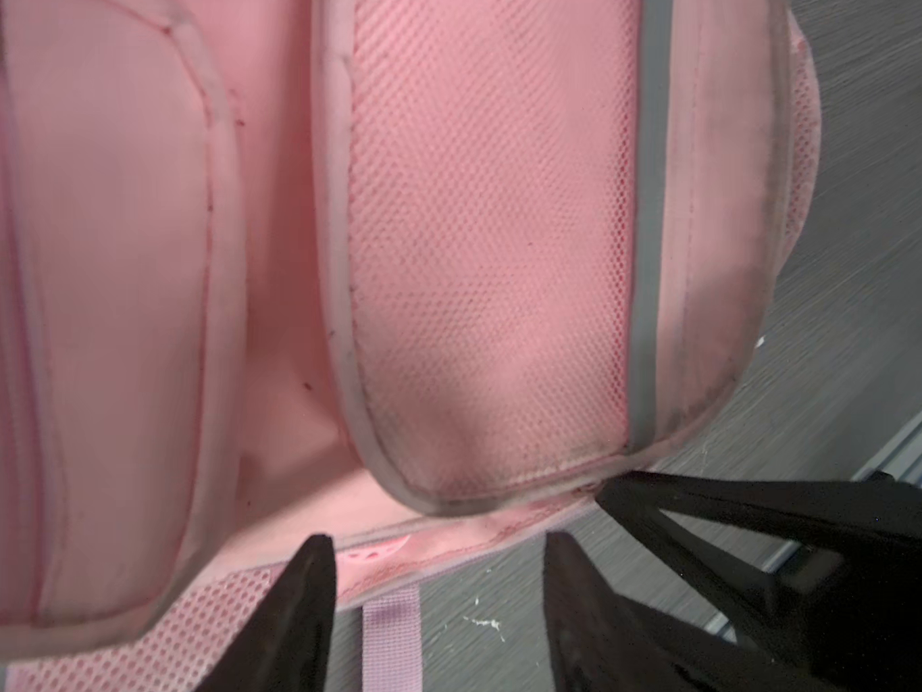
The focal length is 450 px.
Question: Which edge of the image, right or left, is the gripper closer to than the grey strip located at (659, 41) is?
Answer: left

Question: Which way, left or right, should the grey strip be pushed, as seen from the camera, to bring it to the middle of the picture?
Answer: left

